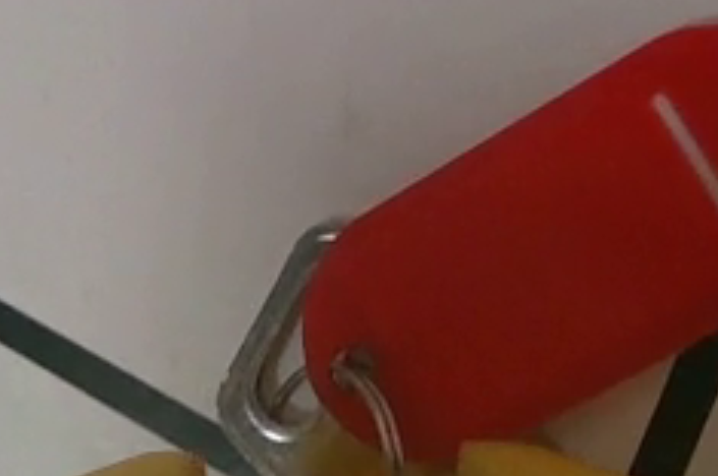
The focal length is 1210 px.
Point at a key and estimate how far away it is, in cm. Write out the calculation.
Pixel: (597, 239)
Endpoints: (465, 151), (614, 385)
Span in pixels = sqrt((614 - 465)^2 + (385 - 151)^2) = 277 px
Physical span ≈ 2.2 cm
Depth = focal length * physical span / span in pixels = 1210 * 2.2 / 277 = 9.6 cm
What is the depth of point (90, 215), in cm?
11.8
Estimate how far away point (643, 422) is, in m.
0.10
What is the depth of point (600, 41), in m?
0.10
